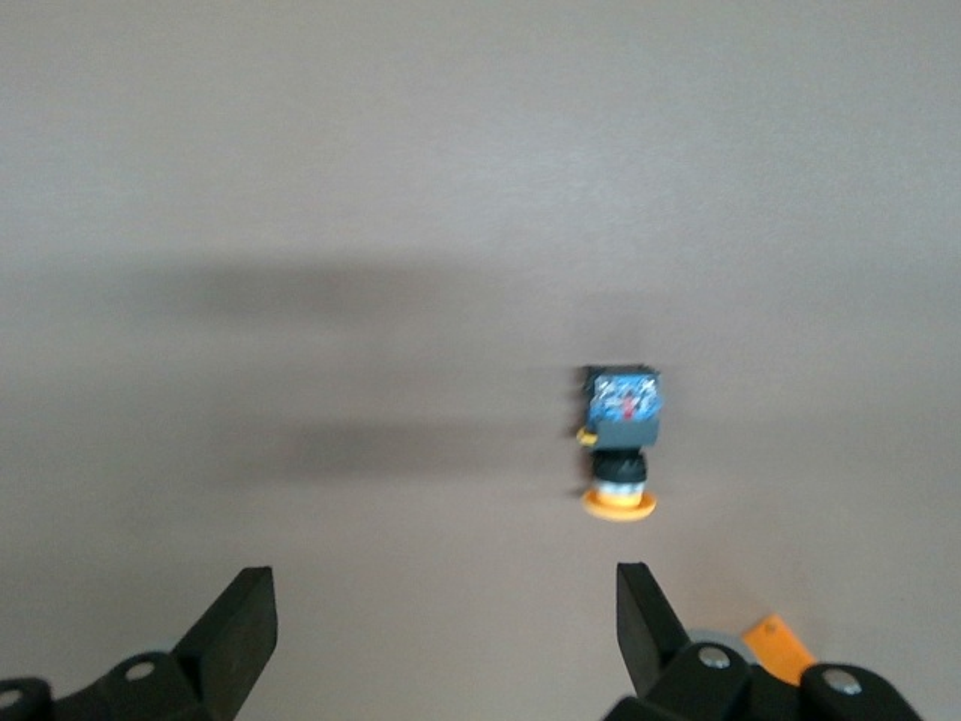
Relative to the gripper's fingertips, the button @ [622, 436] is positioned 8.2 centimeters right, 0.8 centimeters up and 13.0 centimeters forward.
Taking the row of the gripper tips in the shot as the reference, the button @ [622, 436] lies above it.
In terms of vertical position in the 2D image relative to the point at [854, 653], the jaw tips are further up.
